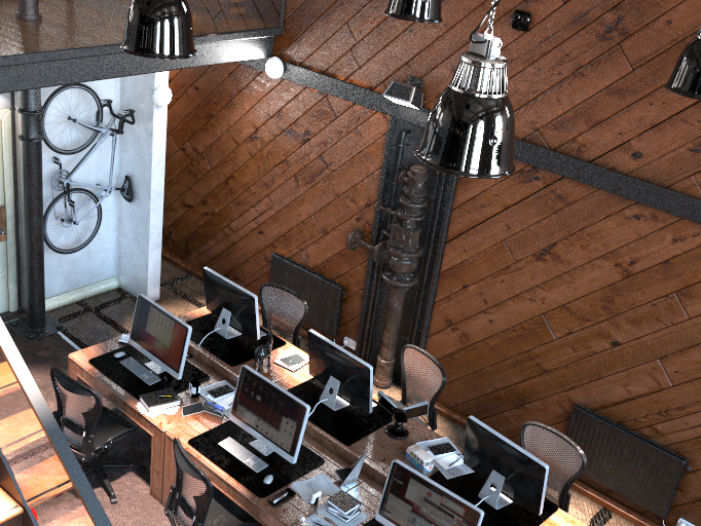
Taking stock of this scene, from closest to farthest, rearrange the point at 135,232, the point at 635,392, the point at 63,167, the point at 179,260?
the point at 635,392
the point at 63,167
the point at 135,232
the point at 179,260

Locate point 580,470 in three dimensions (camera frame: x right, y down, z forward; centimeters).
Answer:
(174, 157, 697)

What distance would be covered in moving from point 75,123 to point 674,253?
5.71 metres

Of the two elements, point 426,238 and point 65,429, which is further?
point 426,238

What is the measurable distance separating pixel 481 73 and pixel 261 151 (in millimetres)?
6102

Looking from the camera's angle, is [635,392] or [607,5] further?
[635,392]

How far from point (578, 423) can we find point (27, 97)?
5780mm

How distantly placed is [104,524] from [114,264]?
6.08 m

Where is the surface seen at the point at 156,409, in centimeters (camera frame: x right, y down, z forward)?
(-155, 117, 721)

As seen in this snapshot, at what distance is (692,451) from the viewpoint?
24.5 ft

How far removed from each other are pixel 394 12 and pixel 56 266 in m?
4.96

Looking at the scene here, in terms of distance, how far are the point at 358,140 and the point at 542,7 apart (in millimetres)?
2290

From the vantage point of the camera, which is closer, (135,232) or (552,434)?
(552,434)

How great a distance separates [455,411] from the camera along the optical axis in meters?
8.95

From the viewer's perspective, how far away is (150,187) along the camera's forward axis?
9649 mm

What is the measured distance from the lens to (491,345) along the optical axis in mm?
8483

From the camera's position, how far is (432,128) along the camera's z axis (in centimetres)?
402

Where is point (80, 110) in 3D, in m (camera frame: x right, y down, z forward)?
(-2.77, -1.57, 9.27)

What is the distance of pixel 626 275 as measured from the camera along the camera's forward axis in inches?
293

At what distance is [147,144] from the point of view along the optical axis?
9497mm

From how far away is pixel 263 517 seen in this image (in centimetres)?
639

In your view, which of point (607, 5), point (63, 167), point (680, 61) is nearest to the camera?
point (680, 61)

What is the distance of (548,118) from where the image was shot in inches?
296
